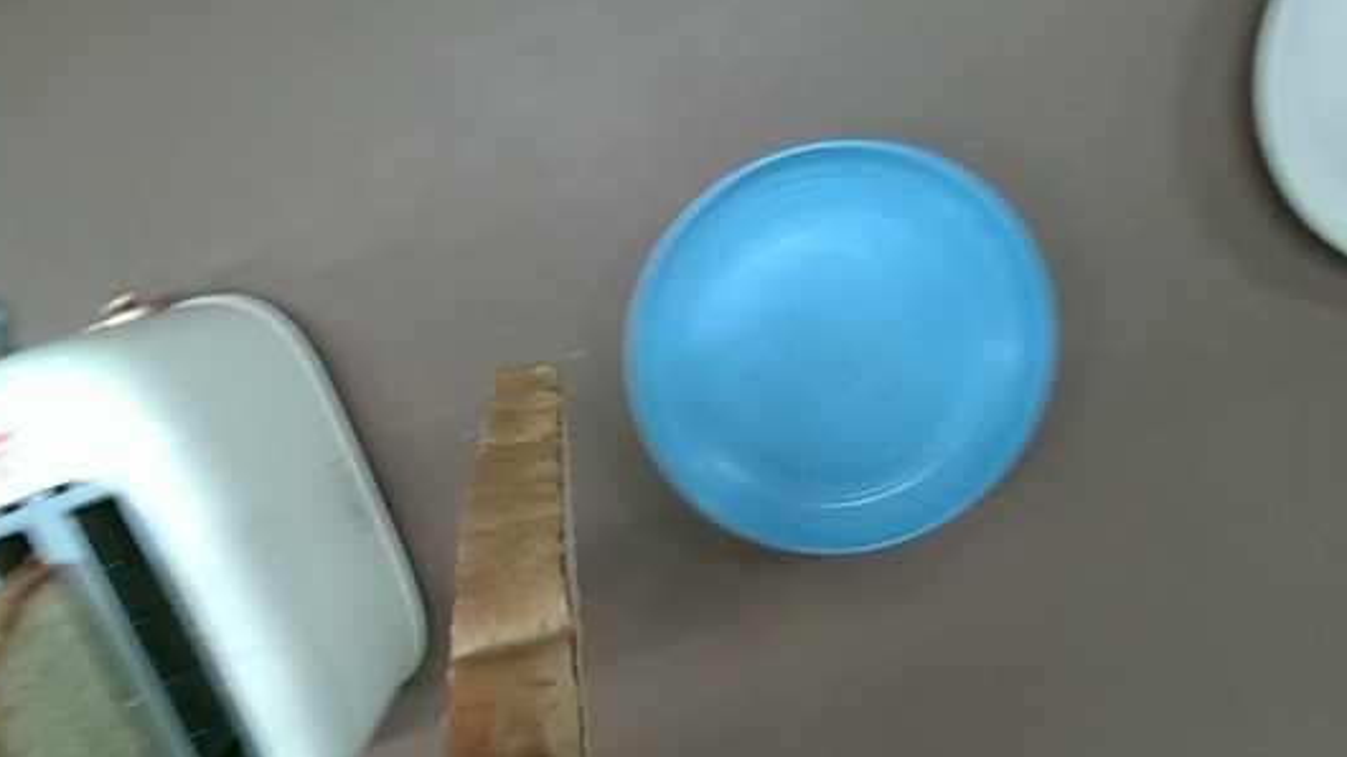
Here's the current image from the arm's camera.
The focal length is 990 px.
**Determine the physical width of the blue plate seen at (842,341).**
Around 0.204 m

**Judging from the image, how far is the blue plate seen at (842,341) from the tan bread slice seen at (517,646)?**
Around 0.384 m

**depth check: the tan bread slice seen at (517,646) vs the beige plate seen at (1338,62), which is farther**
The beige plate

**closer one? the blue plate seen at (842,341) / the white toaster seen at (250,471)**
The white toaster

